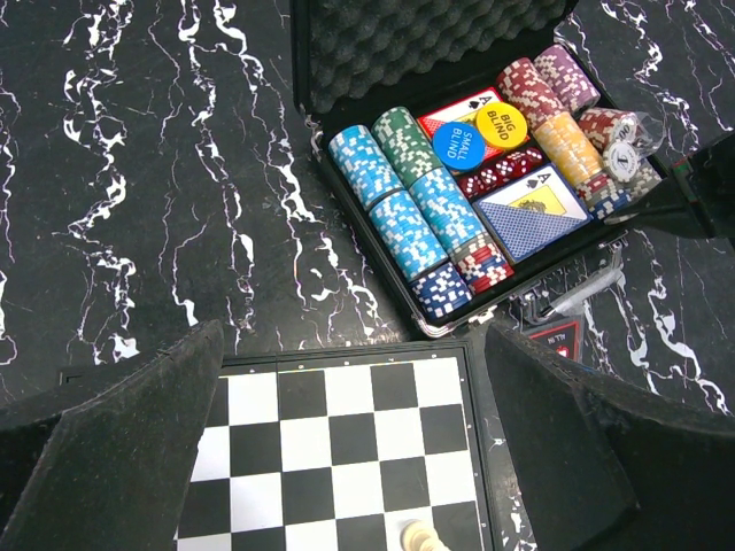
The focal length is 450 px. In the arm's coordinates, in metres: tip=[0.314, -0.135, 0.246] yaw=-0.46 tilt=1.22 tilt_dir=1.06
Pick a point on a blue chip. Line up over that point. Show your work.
Blue chip: at (457, 142)
Spot straight below the gripper: (318, 393)
Error right in the picture ≈ 0.118 m
Error up in the picture ≈ 0.222 m
Picture right, in the arm's axes = (cos(yaw), sin(yaw)) = (cos(-0.46), sin(-0.46)) = (0.896, -0.444)
Picture up, in the arm's axes = (-sin(yaw), cos(yaw)) = (0.444, 0.896)
Move = error right * picture right + error up * picture up = 0.118 * (0.896, -0.444) + 0.222 * (0.444, 0.896) = (0.204, 0.147) m
Goal = tip + move = (0.314, -0.135) + (0.204, 0.147) = (0.518, 0.012) m
Distance to move = sqrt(0.204^2 + 0.147^2) = 0.251 m
Lined up already (within 0.02 m)? 0.251 >= 0.02, so no
